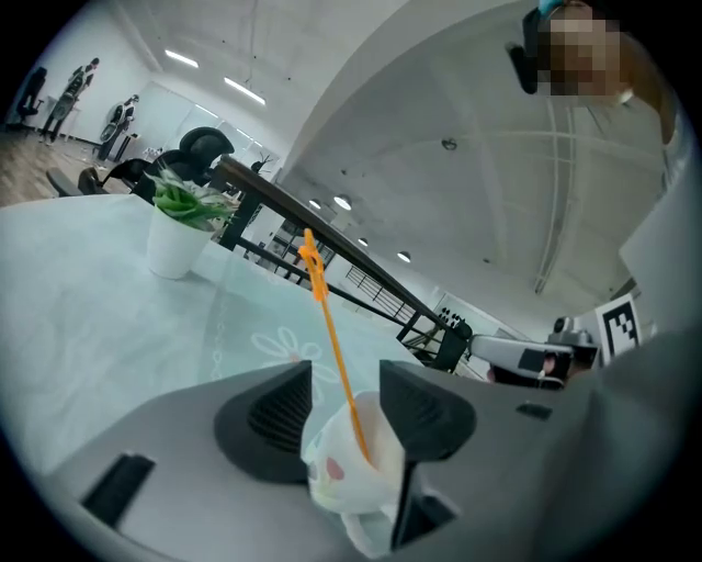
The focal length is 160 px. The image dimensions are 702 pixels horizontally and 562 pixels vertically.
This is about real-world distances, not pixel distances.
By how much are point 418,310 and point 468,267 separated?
4.69 meters

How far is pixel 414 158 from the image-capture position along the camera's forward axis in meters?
2.69

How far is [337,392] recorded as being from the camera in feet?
0.75

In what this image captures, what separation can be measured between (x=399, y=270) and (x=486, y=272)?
3.10 meters

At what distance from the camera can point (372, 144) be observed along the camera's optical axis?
2.90 meters

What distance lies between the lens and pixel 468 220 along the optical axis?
3.25m

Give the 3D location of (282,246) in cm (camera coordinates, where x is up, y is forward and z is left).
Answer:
(136.5, 645.1, 278.7)

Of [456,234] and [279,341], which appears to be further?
[456,234]

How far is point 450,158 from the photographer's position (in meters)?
2.18

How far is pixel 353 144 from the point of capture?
10.332 ft

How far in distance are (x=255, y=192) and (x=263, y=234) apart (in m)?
6.21

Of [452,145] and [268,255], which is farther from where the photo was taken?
[452,145]

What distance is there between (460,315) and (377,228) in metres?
4.60

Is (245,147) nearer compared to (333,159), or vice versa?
(245,147)

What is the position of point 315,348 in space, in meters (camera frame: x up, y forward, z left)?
(-0.136, 0.307, 0.068)

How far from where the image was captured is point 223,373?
0.14m

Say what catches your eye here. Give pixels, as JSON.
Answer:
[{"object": "cup", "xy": [342, 474]}, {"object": "star stick", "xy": [315, 272]}]

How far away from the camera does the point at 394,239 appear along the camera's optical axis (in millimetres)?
6184
